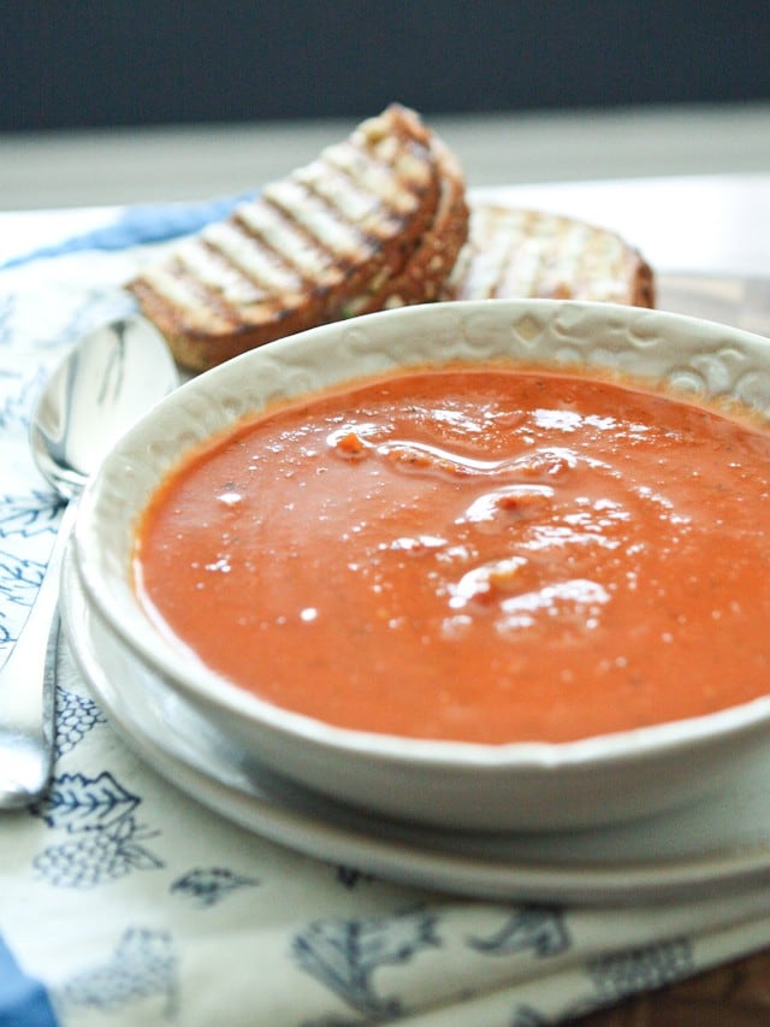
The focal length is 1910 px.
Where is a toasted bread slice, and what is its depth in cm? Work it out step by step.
Location: (303, 245)
Opposite edges: (161, 331), (448, 160)
Size in pixels = sqrt((448 - 161)^2 + (331 - 160)^2) = 334 px
True size ≈ 10.0 cm
Distance from the camera = focal length * true size / size in pixels = 1910 * 10.0 / 334 = 57.2 cm
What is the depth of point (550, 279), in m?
0.576
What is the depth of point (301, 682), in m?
0.369
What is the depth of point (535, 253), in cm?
59.4
